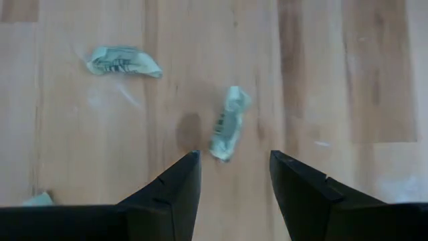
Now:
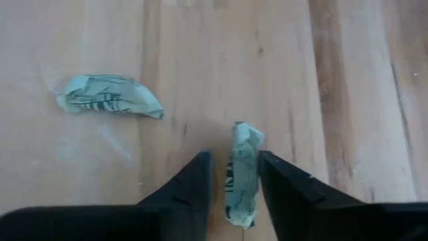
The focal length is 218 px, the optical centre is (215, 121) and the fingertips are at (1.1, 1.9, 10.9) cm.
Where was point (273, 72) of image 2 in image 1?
[245, 41]
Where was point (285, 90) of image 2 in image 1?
[254, 55]
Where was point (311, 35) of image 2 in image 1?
[277, 9]
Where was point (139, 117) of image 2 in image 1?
[144, 76]
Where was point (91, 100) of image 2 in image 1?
[110, 64]
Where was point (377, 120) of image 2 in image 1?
[326, 77]
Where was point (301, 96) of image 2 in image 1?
[266, 59]
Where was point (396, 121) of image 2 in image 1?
[341, 77]
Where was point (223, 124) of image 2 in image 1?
[205, 82]
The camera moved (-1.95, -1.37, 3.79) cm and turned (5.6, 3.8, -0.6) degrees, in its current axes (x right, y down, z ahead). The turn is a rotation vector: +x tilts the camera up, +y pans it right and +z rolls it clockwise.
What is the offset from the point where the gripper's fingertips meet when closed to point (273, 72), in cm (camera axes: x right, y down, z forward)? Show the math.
In image 1: (245, 41)
Lens distortion: small
With the camera's turn undone = (245, 41) rotated by (-5.6, -3.8, 0.6) degrees = (230, 65)
Parallax in x = 230 - 273 = -43 px
Pixels from centre = 230 - 215 = 15 px
Depth = (focal length × move right - pixels from centre × move ahead) / parallax = (218 × (-1.95) - 15 × 3.79) / (-43) = (-425.1 - 56.85) / (-43) = -481.95 / (-43) = 11.2 cm
Right of the camera = (x - centre x) × depth / focal length = (273 - 215) × 11.2 / 218 = 3.0 cm
Down from the camera = (y - centre y) × depth / focal length = (72 - 121) × 11.2 / 218 = -2.5 cm
From the fingertips = (right, down, depth) - fingertips = (3.0, -2.5, 11.2) - (1.1, 1.9, 10.9) = (1.9, -4.4, 0.3) cm
Between the fingers? no
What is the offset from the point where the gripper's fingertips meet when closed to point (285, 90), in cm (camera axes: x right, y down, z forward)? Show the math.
In image 1: (254, 55)
Lens distortion: small
With the camera's turn undone = (254, 55) rotated by (-5.6, -3.8, 0.6) degrees = (239, 78)
Parallax in x = 239 - 285 = -46 px
Pixels from centre = 239 - 215 = 24 px
Depth = (focal length × move right - pixels from centre × move ahead) / parallax = (218 × (-1.95) - 24 × 3.79) / (-46) = (-425.1 - 90.96) / (-46) = -516.06 / (-46) = 11.2 cm
Right of the camera = (x - centre x) × depth / focal length = (285 - 215) × 11.2 / 218 = 3.6 cm
Down from the camera = (y - centre y) × depth / focal length = (90 - 121) × 11.2 / 218 = -1.6 cm
From the fingertips = (right, down, depth) - fingertips = (3.6, -1.6, 11.2) - (1.1, 1.9, 10.9) = (2.5, -3.5, 0.3) cm
Between the fingers? no
